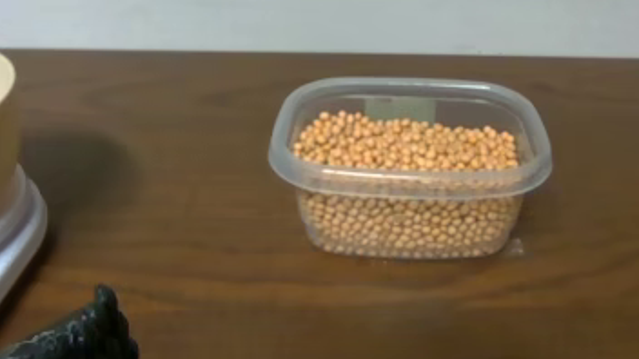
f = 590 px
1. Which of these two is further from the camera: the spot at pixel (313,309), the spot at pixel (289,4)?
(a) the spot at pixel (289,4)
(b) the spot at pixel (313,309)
a
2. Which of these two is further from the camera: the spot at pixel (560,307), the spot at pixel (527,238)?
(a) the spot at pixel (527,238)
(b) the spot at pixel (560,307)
a
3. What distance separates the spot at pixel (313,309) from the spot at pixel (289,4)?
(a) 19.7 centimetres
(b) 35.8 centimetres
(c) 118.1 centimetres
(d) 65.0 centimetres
b
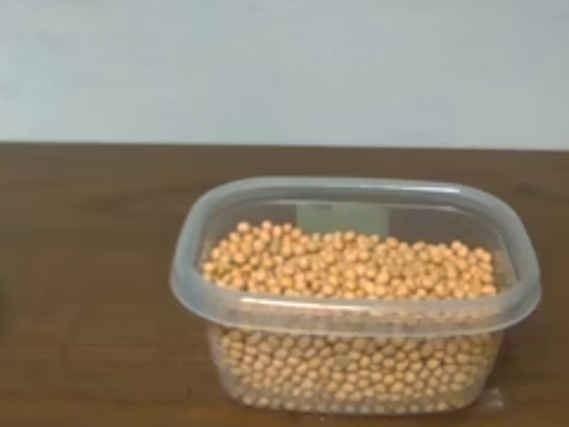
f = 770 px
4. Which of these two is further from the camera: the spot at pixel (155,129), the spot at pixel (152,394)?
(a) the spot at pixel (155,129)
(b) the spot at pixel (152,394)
a
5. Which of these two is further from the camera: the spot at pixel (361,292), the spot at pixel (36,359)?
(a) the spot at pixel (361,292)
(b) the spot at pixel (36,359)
b
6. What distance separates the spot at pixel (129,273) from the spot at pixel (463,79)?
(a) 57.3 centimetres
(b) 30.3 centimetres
b
